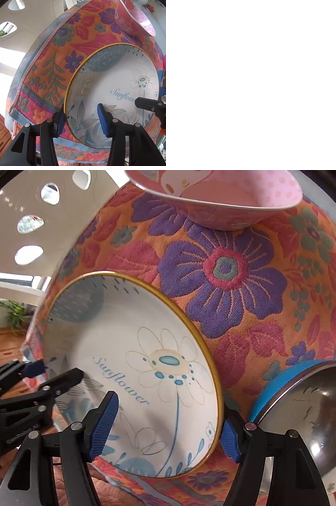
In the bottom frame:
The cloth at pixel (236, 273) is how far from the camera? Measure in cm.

Approximately 13.1cm.

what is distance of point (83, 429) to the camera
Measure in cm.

About 6.1cm from the camera.

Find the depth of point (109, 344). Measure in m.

Somewhere near 0.138m.

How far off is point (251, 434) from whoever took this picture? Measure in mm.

I'd estimate 61mm.

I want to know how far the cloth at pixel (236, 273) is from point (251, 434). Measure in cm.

Best guess: 13.1cm.

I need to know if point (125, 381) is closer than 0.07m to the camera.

No

